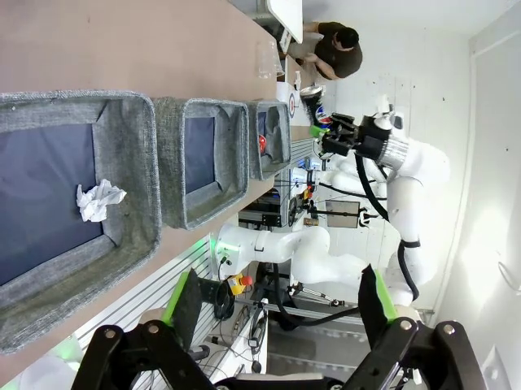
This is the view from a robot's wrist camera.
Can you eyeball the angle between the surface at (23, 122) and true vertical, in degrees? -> 76
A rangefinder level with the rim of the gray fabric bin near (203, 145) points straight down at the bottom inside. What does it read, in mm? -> 78
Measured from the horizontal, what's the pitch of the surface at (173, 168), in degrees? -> 89
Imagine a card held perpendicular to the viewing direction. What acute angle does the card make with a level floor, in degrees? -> 71
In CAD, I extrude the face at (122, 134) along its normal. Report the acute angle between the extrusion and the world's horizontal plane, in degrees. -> 0
